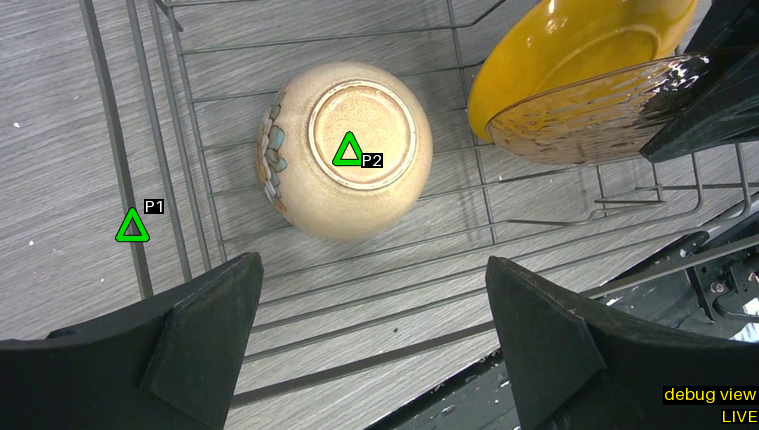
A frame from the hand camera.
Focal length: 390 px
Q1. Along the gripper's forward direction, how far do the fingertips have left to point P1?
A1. 0.076 m

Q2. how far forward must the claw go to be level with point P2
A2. 0.076 m

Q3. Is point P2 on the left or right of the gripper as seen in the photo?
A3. Left

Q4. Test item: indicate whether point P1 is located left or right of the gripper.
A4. Left

